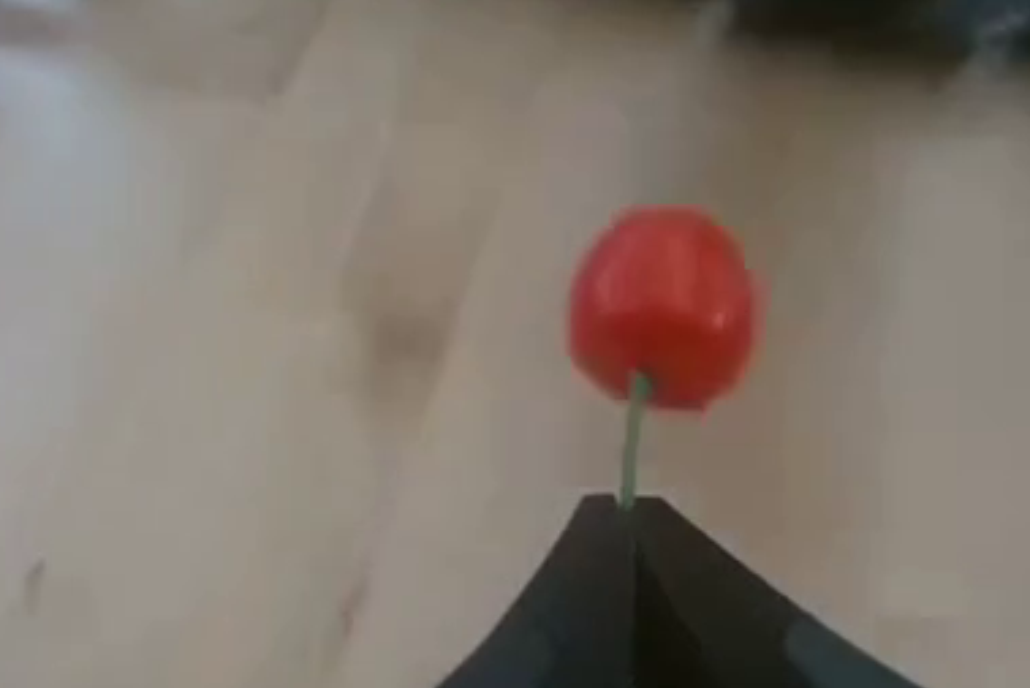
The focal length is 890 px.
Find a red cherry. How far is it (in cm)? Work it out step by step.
Position in the image: (664, 300)
Edge pixels: (661, 208), (661, 406)
Size in pixels = 406 − 208 = 198 px
Actual size ≈ 2.6 cm
Distance = focal length × actual size ÷ size in pixels = 890 × 2.6 ÷ 198 = 11.7 cm
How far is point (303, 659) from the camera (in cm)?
23.3
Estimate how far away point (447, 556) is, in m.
0.248
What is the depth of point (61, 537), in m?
0.245
